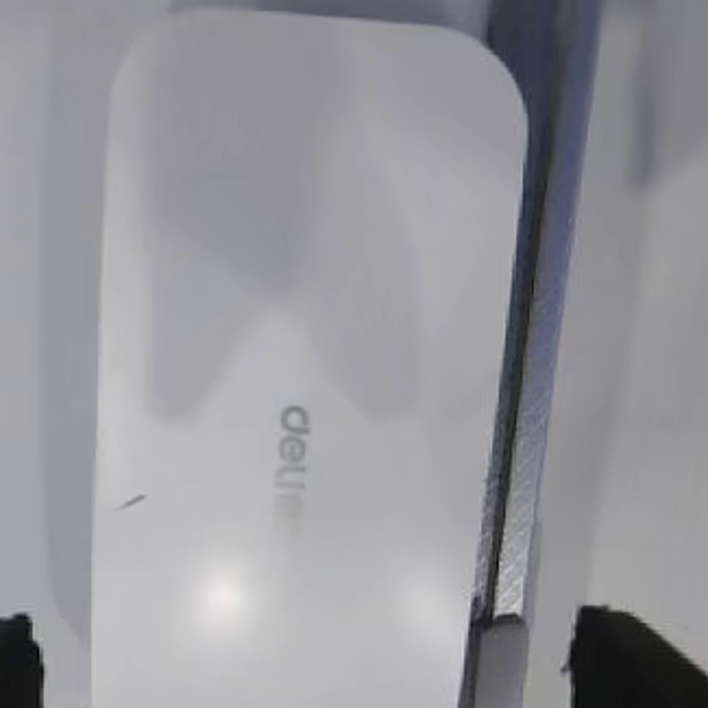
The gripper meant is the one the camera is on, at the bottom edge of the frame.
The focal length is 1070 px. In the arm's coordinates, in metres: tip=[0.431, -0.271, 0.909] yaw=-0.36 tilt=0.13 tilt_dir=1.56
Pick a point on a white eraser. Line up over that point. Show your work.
White eraser: pixel (299, 408)
Spot straight below the gripper: (307, 531)
Error right in the picture ≈ -0.001 m
Error up in the picture ≈ 0.020 m
Picture right, in the arm's axes = (cos(yaw), sin(yaw)) = (cos(-0.36), sin(-0.36)) = (0.936, -0.352)
Picture up, in the arm's axes = (-sin(yaw), cos(yaw)) = (0.352, 0.936)
Move = error right × picture right + error up × picture up = -0.001 × (0.936, -0.352) + 0.020 × (0.352, 0.936) = (0.006, 0.019) m
Goal = tip + move = (0.431, -0.271) + (0.006, 0.019) = (0.437, -0.252) m
Length of the move = √(0.006² + 0.019²) = 0.01992 m
Lined up before moving (within 0.02 m)? 0.01992 < 0.02, so yes
